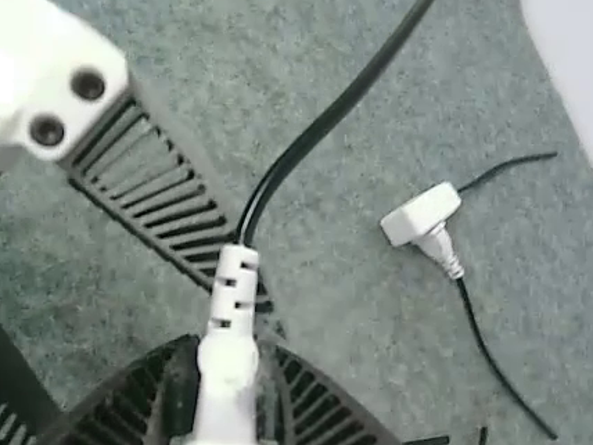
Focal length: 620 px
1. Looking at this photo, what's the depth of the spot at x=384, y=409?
37 cm
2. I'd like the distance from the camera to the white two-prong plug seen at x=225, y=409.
10 cm
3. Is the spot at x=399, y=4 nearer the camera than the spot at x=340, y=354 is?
no
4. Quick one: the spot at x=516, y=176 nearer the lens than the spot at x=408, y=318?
no
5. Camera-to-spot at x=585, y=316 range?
46 cm
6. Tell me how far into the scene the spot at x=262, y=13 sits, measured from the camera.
43 cm
